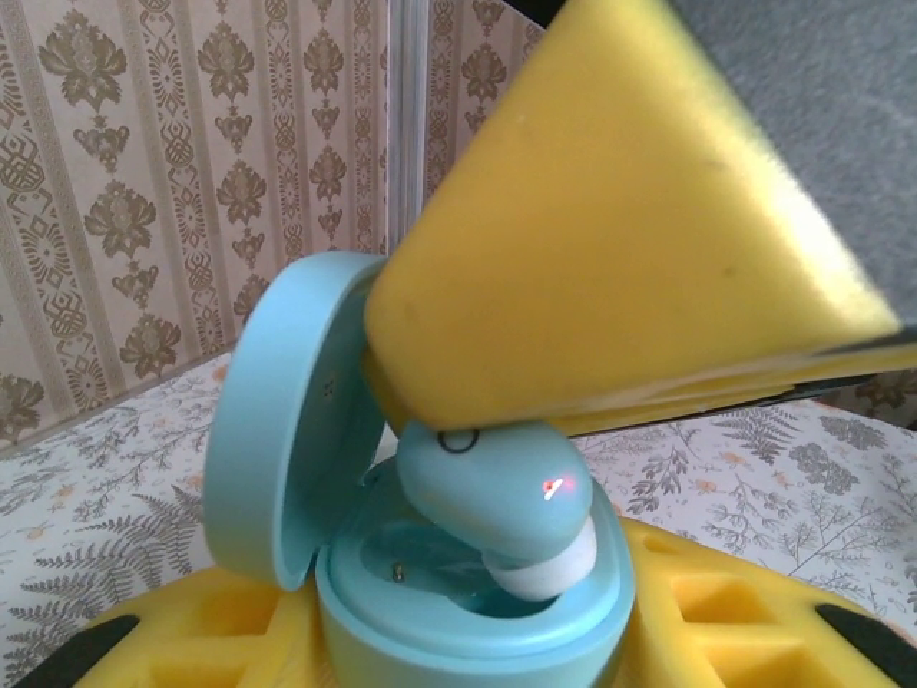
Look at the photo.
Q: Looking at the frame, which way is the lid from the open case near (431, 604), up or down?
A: Up
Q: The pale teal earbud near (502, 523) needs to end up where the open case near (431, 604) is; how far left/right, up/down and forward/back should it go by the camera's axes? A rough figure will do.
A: Left by 7 millimetres / down by 10 millimetres / forward by 5 millimetres
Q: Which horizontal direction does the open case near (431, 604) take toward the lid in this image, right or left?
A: Left
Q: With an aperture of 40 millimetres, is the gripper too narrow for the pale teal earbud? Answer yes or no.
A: No
